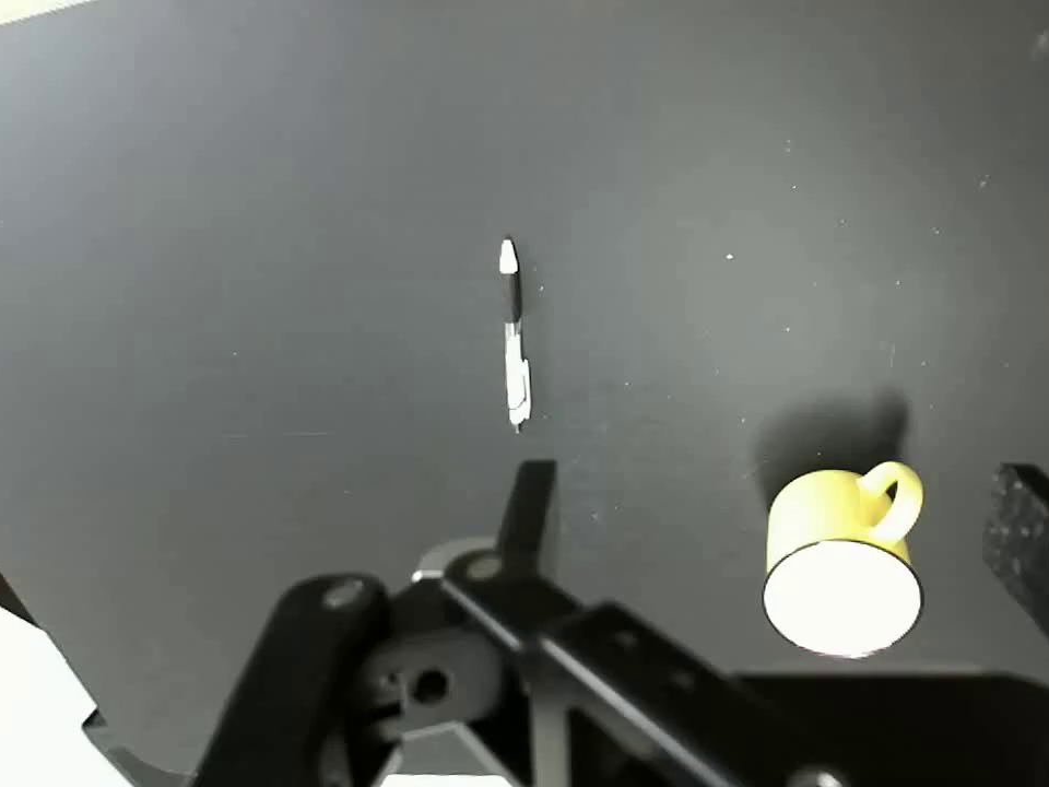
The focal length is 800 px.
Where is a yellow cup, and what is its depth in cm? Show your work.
Location: (814, 514)
Edge pixels: (842, 657), (844, 470)
Size in the image = sqrt((844 - 842)**2 + (657 - 470)**2) = 187 px
Real size ~ 11.8 cm
Depth = focal length * real size / size in the image = 800 * 11.8 / 187 = 50.5 cm
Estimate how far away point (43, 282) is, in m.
0.57
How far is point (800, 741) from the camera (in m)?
0.07
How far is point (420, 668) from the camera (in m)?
0.11
